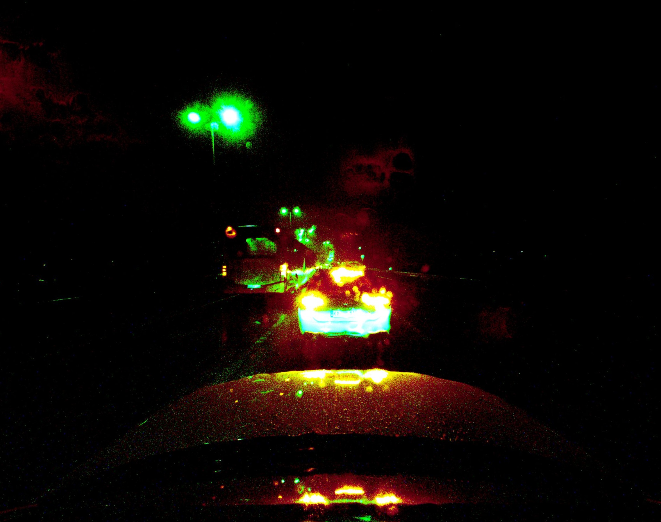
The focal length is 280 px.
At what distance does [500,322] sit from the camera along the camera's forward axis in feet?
23.0

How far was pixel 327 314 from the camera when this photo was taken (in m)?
4.81

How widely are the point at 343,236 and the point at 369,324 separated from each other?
154cm

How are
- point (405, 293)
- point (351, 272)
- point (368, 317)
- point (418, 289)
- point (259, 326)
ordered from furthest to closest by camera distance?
1. point (418, 289)
2. point (405, 293)
3. point (259, 326)
4. point (351, 272)
5. point (368, 317)

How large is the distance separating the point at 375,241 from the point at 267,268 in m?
65.1

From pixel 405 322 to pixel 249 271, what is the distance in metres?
6.43

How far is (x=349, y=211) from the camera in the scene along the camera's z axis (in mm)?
4871

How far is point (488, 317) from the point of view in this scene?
7679mm

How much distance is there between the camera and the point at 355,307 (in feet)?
15.9

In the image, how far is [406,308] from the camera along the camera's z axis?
30.7ft

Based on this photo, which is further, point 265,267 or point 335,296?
point 265,267

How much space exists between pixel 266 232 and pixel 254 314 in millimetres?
3164

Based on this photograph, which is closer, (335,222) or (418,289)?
(335,222)

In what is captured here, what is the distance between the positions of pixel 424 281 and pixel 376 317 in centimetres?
1704

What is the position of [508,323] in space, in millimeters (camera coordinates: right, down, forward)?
(4397, 1519, 6930)

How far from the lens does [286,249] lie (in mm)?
11078

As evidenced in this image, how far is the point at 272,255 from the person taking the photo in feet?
36.3

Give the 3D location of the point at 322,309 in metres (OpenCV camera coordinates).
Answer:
(-0.14, 0.82, 4.84)

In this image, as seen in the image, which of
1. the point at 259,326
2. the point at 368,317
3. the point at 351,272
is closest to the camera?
the point at 368,317

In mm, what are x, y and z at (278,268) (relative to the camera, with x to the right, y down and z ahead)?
(-2018, 275, 10964)

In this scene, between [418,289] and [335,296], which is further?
[418,289]

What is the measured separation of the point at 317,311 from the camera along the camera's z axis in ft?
15.8

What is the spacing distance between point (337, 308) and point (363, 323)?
0.50 meters
